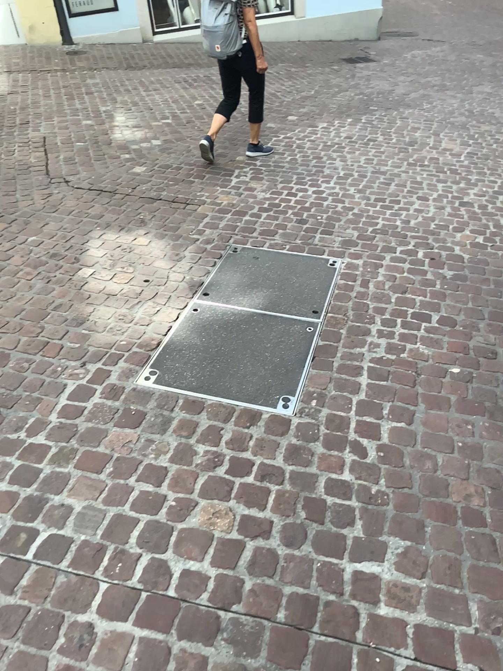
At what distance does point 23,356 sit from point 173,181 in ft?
7.02

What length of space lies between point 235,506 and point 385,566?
47 centimetres

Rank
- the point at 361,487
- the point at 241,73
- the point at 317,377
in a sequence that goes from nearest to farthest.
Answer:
the point at 361,487
the point at 317,377
the point at 241,73

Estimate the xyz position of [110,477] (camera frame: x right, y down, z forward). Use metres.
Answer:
(-0.46, 0.49, 1.83)

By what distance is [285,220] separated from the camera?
11.6 ft

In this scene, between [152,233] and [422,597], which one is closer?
[422,597]

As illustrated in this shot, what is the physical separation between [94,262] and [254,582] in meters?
2.06

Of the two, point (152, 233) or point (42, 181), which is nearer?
point (152, 233)

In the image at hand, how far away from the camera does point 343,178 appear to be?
4.17 metres

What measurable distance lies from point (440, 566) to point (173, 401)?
1.09m

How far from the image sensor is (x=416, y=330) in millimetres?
2533

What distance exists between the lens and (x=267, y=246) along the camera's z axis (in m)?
3.25

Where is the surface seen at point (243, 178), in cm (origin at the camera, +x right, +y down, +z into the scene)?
(-5, -112, 416)

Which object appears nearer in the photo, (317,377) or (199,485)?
(199,485)

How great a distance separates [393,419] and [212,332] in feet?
2.96

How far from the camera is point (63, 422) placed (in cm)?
205

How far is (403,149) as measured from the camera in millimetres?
4746

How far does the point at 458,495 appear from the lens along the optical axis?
5.81 ft

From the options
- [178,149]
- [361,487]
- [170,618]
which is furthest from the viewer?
[178,149]

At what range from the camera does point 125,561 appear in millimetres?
1577

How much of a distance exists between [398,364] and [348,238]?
1.22 m

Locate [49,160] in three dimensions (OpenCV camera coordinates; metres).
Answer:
(-1.60, -1.34, 4.44)

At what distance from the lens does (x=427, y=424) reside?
2.04 meters
